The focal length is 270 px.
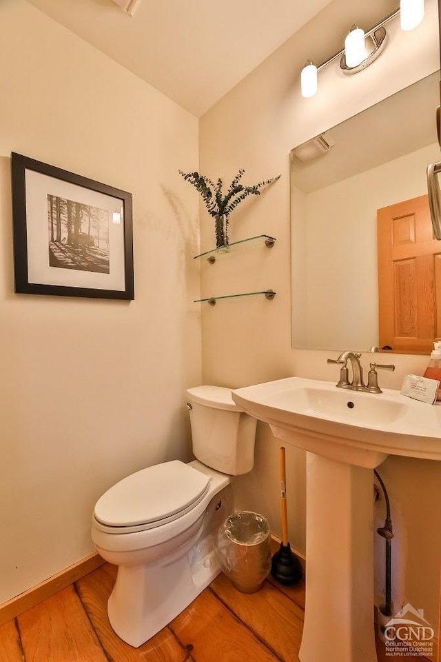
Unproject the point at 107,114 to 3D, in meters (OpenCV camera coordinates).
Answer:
(-0.54, -1.04, 1.30)

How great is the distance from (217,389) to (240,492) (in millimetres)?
572

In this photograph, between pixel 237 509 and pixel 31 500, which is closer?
pixel 31 500

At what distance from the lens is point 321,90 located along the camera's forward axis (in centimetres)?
115

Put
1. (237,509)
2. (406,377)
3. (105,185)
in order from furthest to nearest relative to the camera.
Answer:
1. (237,509)
2. (105,185)
3. (406,377)

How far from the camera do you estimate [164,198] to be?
1.52 metres

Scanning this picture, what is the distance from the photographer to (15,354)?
3.46 feet

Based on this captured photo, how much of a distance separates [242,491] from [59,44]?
225 cm

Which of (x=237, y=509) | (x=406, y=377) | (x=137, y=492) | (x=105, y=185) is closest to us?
(x=406, y=377)

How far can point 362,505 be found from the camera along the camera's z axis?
0.78m

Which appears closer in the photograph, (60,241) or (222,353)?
(60,241)

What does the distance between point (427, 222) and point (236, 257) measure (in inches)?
32.9

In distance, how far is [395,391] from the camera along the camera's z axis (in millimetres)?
941

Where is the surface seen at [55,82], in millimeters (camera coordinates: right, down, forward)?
(-696, -1047, 1149)

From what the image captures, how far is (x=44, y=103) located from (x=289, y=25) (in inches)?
43.7

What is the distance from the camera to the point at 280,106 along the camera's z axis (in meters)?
1.29

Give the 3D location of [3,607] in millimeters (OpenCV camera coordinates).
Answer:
(-801, 1017, 1005)

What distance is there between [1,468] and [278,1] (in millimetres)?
2143

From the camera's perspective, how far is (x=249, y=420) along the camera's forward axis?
50.3 inches

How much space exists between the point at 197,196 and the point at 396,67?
106cm

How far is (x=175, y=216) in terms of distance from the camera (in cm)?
158

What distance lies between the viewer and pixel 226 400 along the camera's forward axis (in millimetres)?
1255

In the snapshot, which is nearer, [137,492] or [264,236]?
[137,492]
